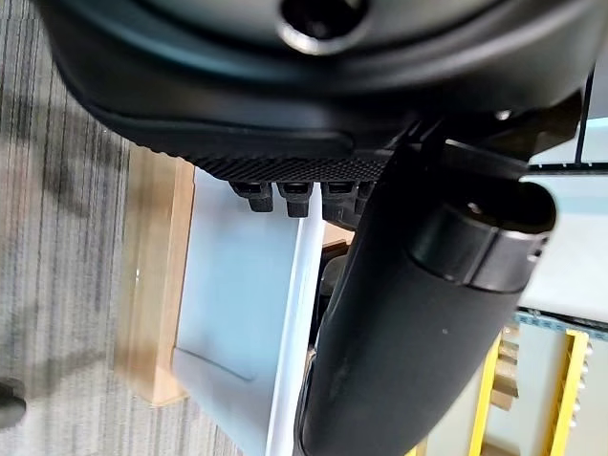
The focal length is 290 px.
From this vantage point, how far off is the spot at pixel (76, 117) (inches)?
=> 22.8 inches
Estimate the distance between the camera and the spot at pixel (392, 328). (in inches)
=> 2.5 inches
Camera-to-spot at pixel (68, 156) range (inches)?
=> 22.6 inches
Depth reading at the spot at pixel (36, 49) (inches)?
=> 20.6 inches
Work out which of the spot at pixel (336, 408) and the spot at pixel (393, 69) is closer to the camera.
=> the spot at pixel (393, 69)
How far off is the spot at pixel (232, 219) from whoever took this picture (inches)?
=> 19.1 inches
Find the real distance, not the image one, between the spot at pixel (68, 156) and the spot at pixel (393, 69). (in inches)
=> 27.6 inches
